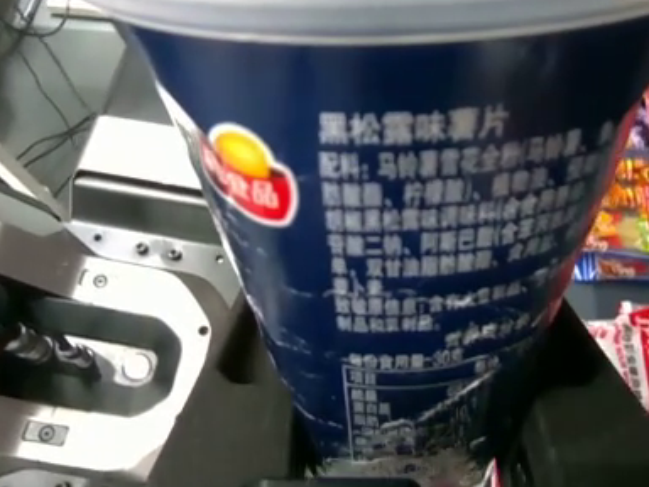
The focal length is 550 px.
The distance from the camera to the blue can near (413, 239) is 2 inches.
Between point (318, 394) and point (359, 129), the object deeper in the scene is point (318, 394).
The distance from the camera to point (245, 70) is 2 inches.
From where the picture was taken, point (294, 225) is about 2 inches away.
